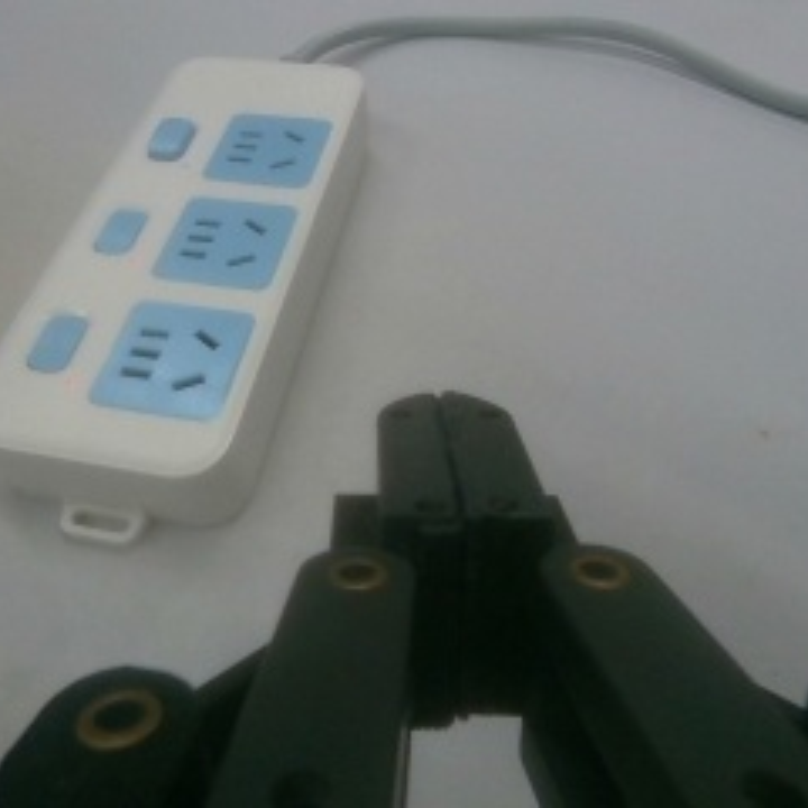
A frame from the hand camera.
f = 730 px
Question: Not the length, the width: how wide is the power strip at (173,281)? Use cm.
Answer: 7.9 centimeters.

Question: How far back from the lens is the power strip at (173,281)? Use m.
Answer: 0.201 meters.

